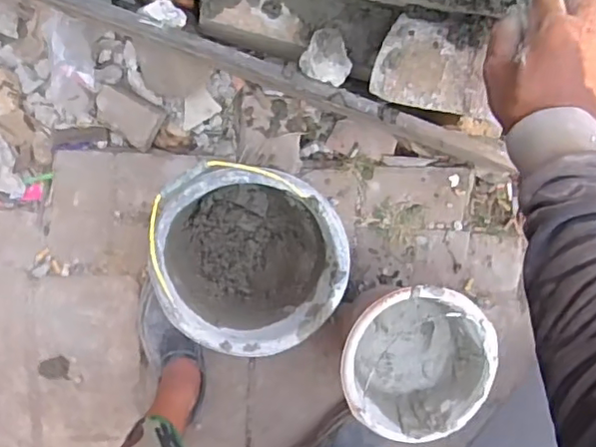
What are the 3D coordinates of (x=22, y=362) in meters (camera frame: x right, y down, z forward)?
(-0.500, 0.252, 1.019)

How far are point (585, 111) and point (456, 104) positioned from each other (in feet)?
0.902

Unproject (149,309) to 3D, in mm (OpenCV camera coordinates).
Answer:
(-260, 150, 993)

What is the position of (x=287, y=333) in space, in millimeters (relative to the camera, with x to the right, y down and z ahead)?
(-18, 169, 894)

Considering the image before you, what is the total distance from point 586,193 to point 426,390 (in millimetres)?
684

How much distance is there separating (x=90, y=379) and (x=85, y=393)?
3.1 cm

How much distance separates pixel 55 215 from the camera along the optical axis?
979 millimetres

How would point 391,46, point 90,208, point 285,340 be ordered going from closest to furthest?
point 391,46
point 285,340
point 90,208

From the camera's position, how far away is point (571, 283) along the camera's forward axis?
413 mm

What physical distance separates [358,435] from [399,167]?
0.495m

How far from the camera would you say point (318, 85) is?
77.0 cm

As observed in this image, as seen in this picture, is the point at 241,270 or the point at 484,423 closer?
the point at 241,270

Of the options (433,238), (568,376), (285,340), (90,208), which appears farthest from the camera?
(433,238)

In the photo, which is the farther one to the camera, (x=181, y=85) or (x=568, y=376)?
(x=181, y=85)

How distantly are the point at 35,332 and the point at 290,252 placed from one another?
484mm

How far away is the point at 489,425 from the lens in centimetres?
115.4

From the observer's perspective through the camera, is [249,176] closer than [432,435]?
Yes

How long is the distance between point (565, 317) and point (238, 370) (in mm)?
764

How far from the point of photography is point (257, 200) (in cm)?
100.7

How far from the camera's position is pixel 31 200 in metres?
1.000

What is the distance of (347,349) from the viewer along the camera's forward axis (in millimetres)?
913

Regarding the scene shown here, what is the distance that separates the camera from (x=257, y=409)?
1.110 meters

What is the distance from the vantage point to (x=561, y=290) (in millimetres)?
417
